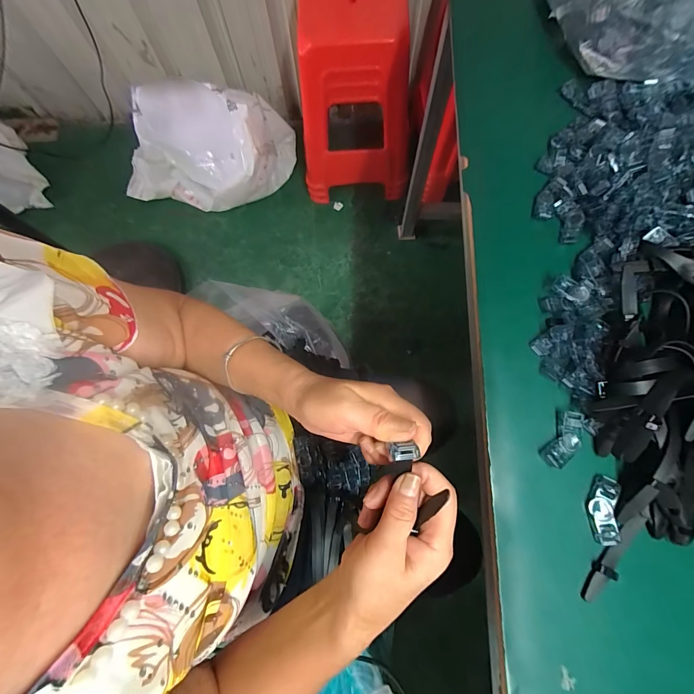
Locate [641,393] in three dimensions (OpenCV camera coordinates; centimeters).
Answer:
(27.0, 4.3, 30.0)

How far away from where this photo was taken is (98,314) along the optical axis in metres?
0.23

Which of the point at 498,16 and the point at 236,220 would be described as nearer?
the point at 498,16

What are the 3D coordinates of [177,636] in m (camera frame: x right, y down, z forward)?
(-0.109, 0.186, 0.210)

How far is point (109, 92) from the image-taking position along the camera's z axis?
1.40m

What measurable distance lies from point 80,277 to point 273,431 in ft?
0.83

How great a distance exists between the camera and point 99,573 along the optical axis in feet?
0.59

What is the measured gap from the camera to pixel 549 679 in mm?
283

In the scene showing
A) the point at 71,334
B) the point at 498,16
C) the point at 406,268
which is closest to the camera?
the point at 71,334

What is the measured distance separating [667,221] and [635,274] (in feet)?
0.31

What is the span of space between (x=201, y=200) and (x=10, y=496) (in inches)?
55.00

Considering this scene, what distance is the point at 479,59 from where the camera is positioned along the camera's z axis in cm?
73.1

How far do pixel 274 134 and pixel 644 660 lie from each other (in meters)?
1.60

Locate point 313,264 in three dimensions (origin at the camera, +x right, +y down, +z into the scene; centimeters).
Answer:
(-12.5, -31.0, 123.0)

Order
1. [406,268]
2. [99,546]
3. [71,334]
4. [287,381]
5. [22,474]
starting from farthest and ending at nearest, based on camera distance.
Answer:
[406,268] > [287,381] > [71,334] > [99,546] > [22,474]

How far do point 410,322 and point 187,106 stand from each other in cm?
115.2

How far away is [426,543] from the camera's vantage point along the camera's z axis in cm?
21.9

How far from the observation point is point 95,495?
0.19 meters

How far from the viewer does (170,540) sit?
221mm

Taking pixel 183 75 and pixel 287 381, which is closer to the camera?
pixel 287 381

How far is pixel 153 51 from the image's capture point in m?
1.26

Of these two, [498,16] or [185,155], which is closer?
[498,16]

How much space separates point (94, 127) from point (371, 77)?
147.8 centimetres
